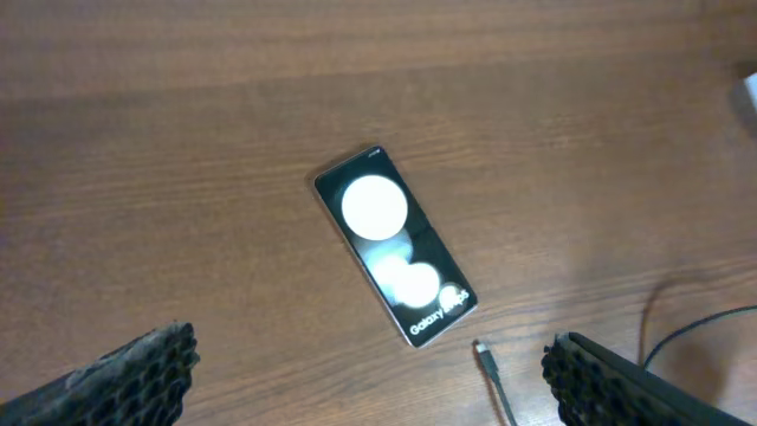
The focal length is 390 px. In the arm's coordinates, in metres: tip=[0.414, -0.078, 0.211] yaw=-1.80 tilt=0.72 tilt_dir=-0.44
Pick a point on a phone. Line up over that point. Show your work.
Phone: at (419, 282)
Spot straight below the gripper: (327, 323)
Error right in the image ≈ 0.075 m
Error up in the image ≈ 0.034 m
Image right, in the arm's axes = (cos(yaw), sin(yaw)) = (cos(-1.80), sin(-1.80)) = (-0.227, -0.974)
Image up, in the arm's axes = (-sin(yaw), cos(yaw)) = (0.974, -0.227)
Move = error right × image right + error up × image up = 0.075 × (-0.227, -0.974) + 0.034 × (0.974, -0.227) = (0.016, -0.081) m
Target = tip + move = (0.414, -0.078) + (0.016, -0.081) = (0.430, -0.159) m
Length of the move = √(0.016² + (-0.081)²) = 0.083 m
Lined up before moving (within 0.02 m)? 0.083 ≥ 0.02, so no
